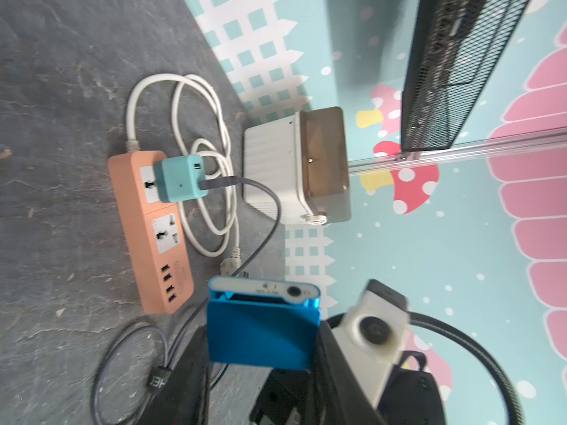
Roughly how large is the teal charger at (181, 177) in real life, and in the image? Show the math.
True size ~ 5.1 cm
Edges: (155, 182), (205, 174)
Size in pixels = sqrt((205 - 155)**2 + (182 - 174)**2) = 51 px
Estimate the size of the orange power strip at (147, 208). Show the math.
True size ~ 15.4 cm
Edges: (135, 151), (170, 313)
Size in pixels = sqrt((170 - 135)**2 + (313 - 151)**2) = 166 px
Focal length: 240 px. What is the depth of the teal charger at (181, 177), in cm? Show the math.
Distance from the camera = focal length * true size / size in pixels = 240 * 5.1 / 51 = 24.0 cm
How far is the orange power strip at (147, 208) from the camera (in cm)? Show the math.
Distance from the camera = focal length * true size / size in pixels = 240 * 15.4 / 166 = 22.3 cm
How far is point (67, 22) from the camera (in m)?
0.20
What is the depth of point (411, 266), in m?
0.69
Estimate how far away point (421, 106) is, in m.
0.38
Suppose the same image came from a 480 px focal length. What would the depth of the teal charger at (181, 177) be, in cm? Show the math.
Distance from the camera = focal length * true size / size in pixels = 480 * 5.1 / 51 = 48.0 cm
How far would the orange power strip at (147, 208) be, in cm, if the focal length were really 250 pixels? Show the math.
Distance from the camera = focal length * true size / size in pixels = 250 * 15.4 / 166 = 23.2 cm
